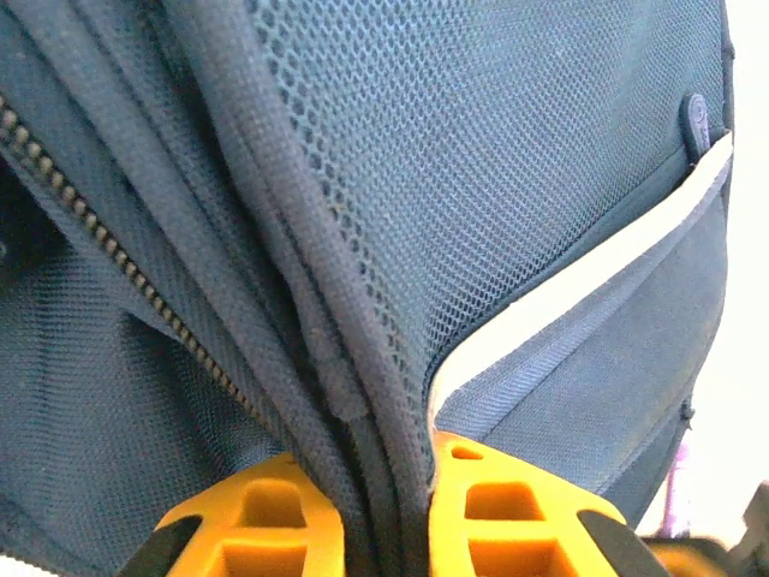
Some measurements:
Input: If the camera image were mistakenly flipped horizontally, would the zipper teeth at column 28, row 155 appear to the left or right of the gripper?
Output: right
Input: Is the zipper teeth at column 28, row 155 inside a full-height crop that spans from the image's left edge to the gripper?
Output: yes
